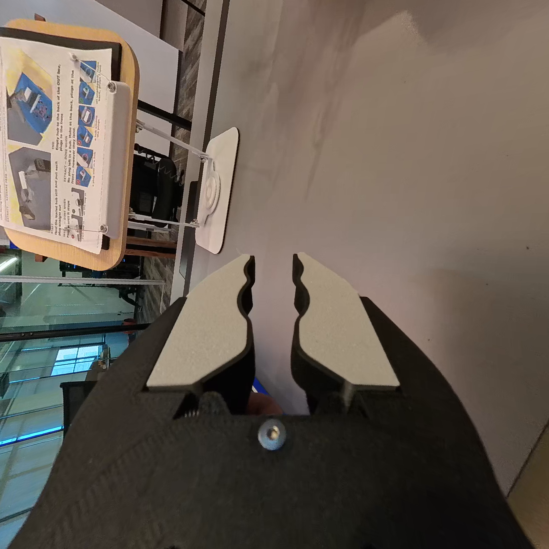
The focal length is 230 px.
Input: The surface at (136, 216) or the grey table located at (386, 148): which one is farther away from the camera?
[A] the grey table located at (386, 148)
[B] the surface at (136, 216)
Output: B
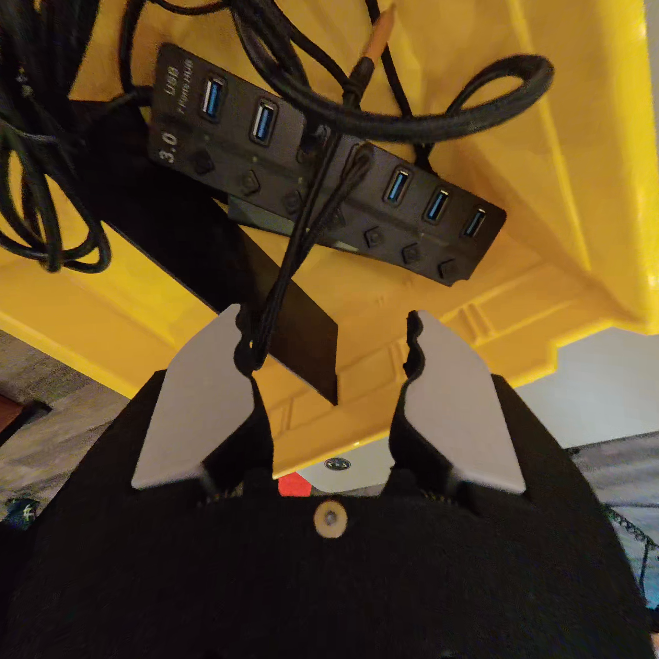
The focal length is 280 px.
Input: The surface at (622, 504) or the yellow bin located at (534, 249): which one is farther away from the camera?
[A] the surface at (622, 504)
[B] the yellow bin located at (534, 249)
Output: A
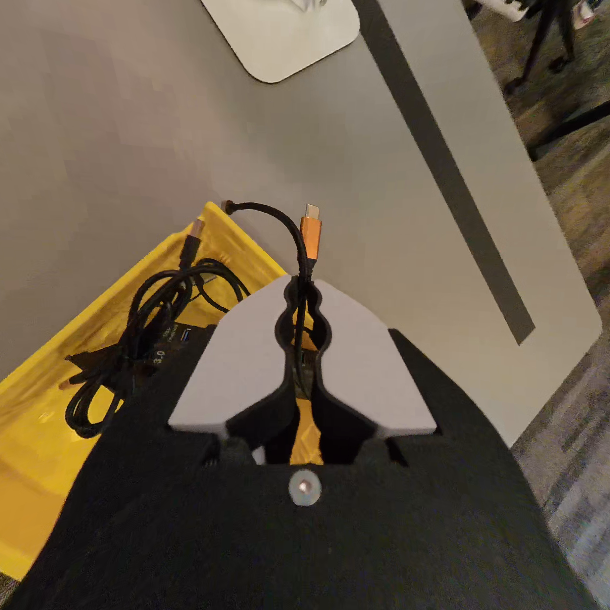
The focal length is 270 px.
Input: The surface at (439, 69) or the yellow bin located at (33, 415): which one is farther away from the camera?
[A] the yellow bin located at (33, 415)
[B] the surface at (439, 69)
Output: B
